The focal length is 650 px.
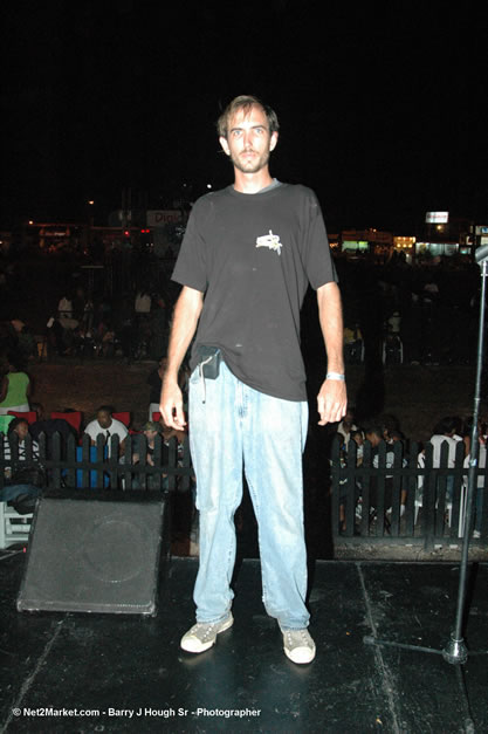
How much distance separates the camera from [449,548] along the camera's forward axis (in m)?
5.74

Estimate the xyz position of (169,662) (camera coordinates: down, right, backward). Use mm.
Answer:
(1151, -292, -2521)

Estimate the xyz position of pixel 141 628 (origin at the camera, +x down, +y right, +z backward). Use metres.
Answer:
(1.12, -0.44, -2.76)

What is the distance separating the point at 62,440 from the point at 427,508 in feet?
10.3

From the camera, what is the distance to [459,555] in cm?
571

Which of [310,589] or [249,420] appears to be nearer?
[249,420]

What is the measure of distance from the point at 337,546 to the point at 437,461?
58.4 inches

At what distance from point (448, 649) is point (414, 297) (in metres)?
16.3

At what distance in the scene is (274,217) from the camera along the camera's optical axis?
8.24 ft

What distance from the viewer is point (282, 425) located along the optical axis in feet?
8.29

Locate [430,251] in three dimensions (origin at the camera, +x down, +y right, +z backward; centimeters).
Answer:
(-1090, 1750, -6078)

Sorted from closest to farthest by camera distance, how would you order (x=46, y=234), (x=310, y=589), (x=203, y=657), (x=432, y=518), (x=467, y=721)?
(x=467, y=721), (x=203, y=657), (x=310, y=589), (x=432, y=518), (x=46, y=234)

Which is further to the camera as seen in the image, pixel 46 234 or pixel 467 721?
pixel 46 234

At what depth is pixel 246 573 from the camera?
3342 millimetres

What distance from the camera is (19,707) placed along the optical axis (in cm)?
223

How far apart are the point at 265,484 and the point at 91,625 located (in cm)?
99

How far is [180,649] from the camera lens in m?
2.61

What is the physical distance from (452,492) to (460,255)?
48.9 m

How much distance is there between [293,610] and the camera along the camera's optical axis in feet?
8.60

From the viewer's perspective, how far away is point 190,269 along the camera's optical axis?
2633mm

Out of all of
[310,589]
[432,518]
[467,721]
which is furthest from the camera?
[432,518]

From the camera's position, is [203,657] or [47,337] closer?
[203,657]

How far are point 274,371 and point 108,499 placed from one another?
1041 millimetres
